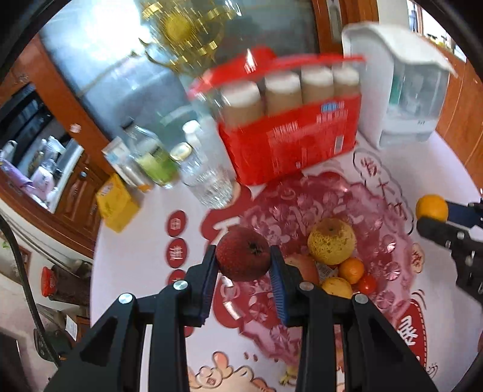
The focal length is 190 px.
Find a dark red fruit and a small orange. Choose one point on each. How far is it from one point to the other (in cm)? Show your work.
Dark red fruit: at (242, 251), depth ≈ 10.1 cm
Small orange: at (351, 268), depth ≈ 21.7 cm
Difference in the image plane ≈ 16.8 cm
Depth difference = 21.7 - 10.1 = 11.6 cm
Distance = sqrt(difference in the image plane^2 + depth difference^2) = sqrt(16.8^2 + 11.6^2) = 20.4 cm
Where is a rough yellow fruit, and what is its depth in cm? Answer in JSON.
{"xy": [331, 242], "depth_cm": 22.3}
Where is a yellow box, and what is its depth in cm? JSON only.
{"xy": [118, 207], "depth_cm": 40.2}
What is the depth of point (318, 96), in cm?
24.4
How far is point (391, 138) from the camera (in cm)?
31.8
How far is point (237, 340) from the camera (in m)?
0.237
